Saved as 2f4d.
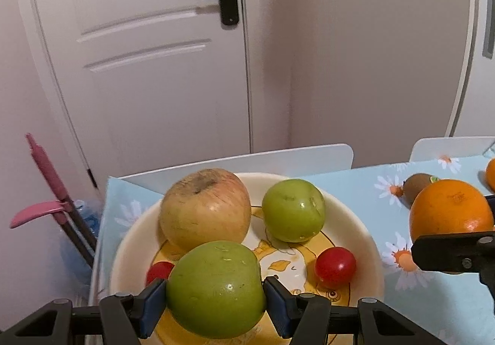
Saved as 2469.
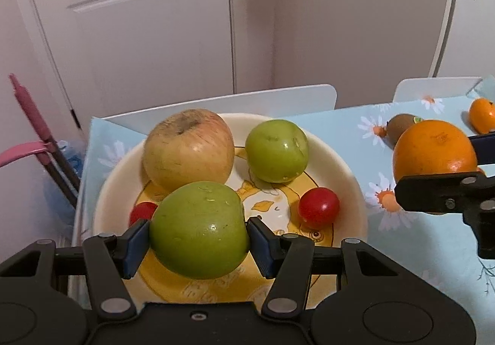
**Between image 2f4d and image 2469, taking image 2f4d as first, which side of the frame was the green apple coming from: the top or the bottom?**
the bottom

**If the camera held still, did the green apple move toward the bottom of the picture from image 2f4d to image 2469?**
no

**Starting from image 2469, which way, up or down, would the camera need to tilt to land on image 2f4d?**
up

